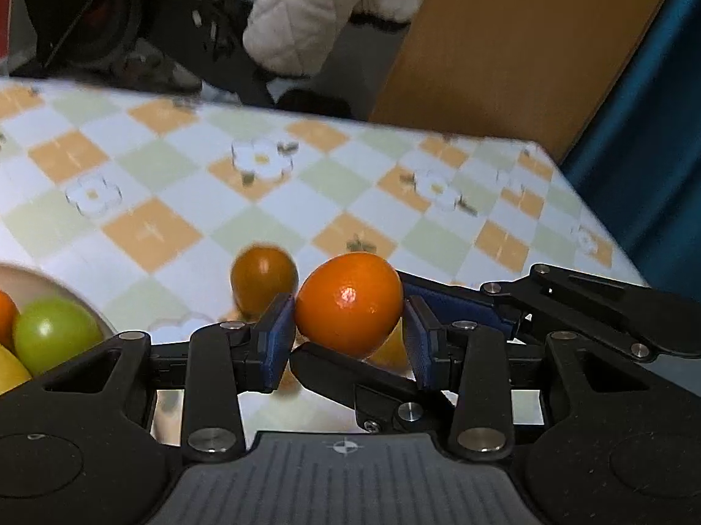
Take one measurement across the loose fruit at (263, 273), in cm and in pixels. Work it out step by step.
Actual size: about 4.5 cm
Endpoints: (233, 299), (288, 254)
Size in pixels = sqrt((288 - 233)^2 + (299 - 254)^2) = 71 px
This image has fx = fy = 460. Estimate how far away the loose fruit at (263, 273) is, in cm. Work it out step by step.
Depth = focal length * actual size / size in pixels = 460 * 4.5 / 71 = 29.2 cm
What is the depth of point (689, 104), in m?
0.51
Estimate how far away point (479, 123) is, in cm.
68.3
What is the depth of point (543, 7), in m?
0.55
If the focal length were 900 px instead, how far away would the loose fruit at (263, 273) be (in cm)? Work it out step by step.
Depth = focal length * actual size / size in pixels = 900 * 4.5 / 71 = 57.0 cm
